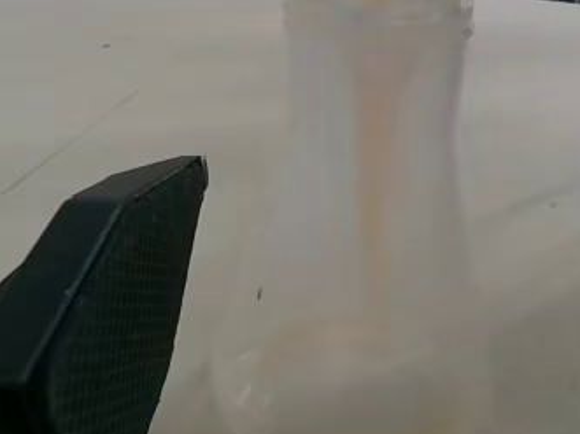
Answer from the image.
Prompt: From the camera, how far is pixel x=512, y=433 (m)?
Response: approx. 0.205 m

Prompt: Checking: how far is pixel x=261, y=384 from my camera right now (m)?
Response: approx. 0.221 m

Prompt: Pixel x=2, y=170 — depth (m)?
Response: approx. 0.349 m

